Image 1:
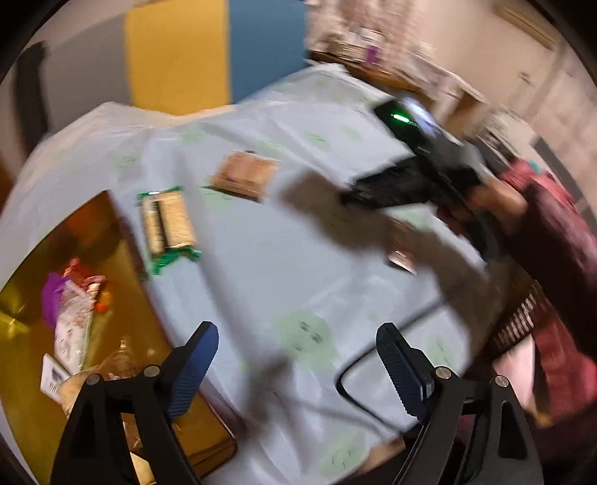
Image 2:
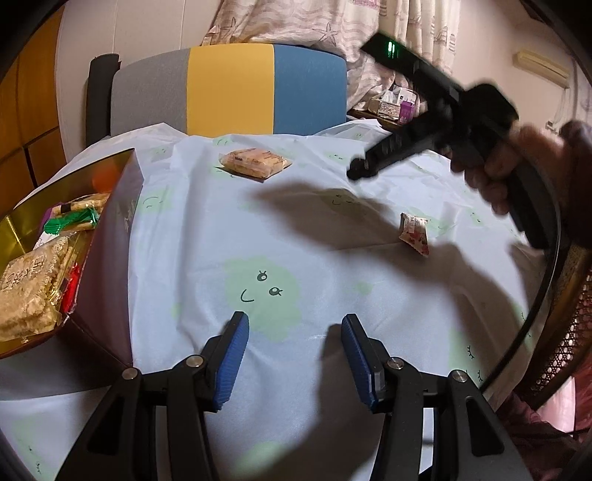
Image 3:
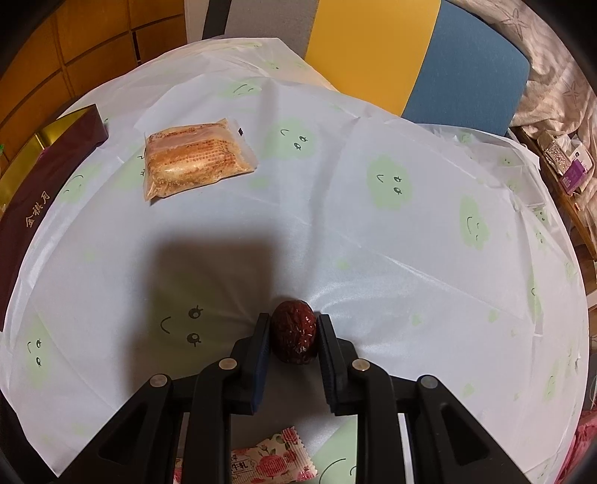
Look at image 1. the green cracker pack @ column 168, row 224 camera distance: 8.1 inches.
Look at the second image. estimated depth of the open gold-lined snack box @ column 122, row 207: 5.7 inches.
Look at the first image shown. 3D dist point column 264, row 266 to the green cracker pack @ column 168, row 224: 4.3 inches.
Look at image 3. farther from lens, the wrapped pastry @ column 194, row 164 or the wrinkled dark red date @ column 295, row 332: The wrapped pastry.
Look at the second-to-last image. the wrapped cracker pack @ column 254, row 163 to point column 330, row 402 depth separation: 6.2 inches.
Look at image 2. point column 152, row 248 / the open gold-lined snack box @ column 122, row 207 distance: 1.8 inches.
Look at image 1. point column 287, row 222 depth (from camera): 9.9 inches.
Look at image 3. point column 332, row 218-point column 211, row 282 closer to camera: Point column 211, row 282.
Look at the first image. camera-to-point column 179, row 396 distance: 2.5 inches.
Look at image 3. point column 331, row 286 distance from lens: 5.2 inches.
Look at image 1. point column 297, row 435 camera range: 5.8 inches.
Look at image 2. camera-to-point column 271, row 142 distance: 15.1 inches.
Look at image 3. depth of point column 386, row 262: 5.6 inches.
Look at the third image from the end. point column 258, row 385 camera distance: 6.5 inches.
